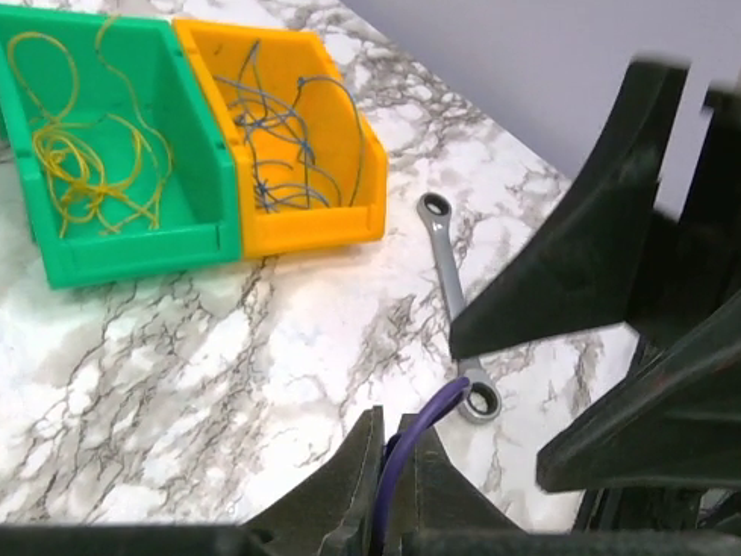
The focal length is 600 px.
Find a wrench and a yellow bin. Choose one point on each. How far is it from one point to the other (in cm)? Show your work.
Wrench: at (482, 406), depth ≈ 47.8 cm
Yellow bin: at (240, 62), depth ≈ 47.1 cm
Difference in the image plane ≈ 33.7 cm
Depth difference = 47.8 - 47.1 = 0.7 cm
Distance = √(difference in the image plane² + depth difference²) = √(33.7² + 0.7²) = 33.7 cm
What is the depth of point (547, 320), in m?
0.228
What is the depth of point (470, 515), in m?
0.083
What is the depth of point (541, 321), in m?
0.228
